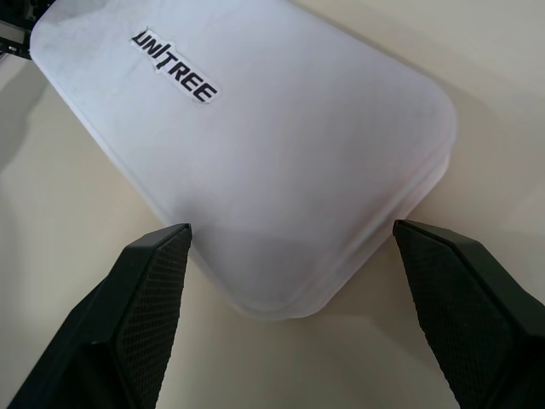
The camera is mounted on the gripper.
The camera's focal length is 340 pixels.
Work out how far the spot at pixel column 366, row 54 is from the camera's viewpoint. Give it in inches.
Around 4.3 in.

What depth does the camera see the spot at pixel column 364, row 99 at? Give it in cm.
It's roughly 9.9 cm from the lens.

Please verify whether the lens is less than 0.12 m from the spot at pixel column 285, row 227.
Yes.

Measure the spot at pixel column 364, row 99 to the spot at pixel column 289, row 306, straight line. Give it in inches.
Straight line: 2.5 in.

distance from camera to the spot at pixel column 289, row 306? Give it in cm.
I'd say 9.2 cm.

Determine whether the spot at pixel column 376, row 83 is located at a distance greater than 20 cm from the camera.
No.

